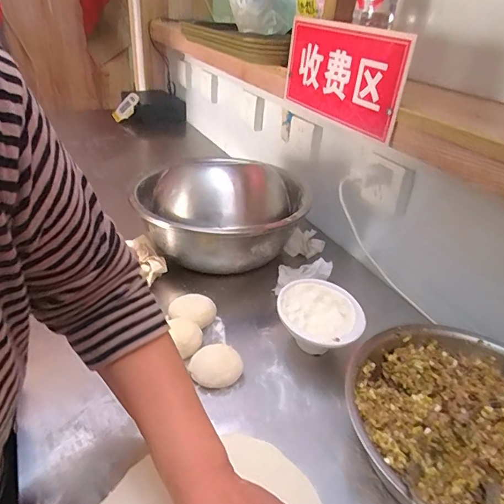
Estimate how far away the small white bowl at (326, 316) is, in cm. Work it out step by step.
Opposite edges: (279, 316), (365, 316)
Actual size ~ 12.4 cm
Apparent size = 365 - 279 = 86 px
Focal length ~ 410 px
Depth = focal length * actual size / apparent size = 410 * 12.4 / 86 = 59.1 cm
